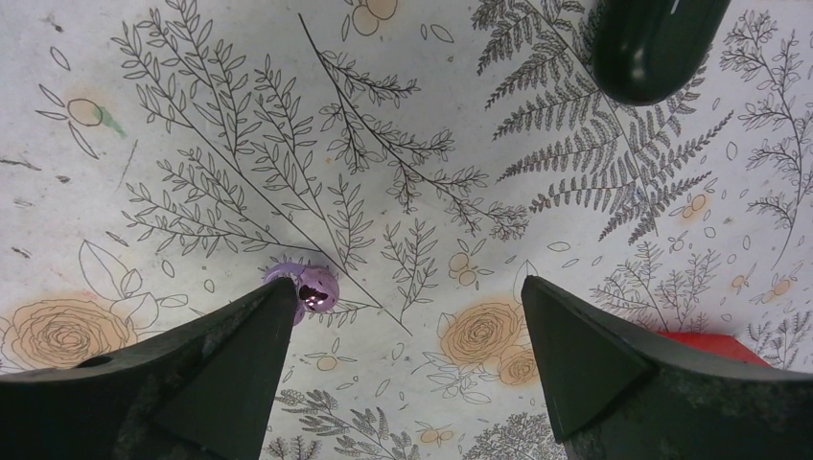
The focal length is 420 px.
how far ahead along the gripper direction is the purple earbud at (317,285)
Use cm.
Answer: 0.6 centimeters
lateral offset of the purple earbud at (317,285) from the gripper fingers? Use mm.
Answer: 35 millimeters to the left
